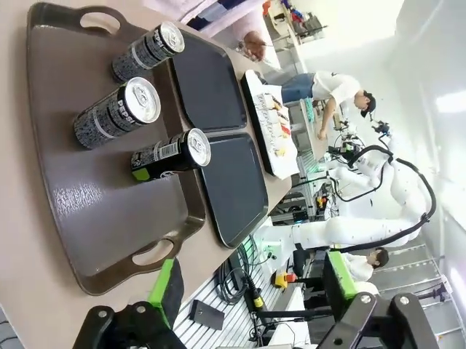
1. For my lab report, what is the width of the can at (x=185, y=152)?
(1) 4.5 centimetres
(2) 2.4 centimetres
1
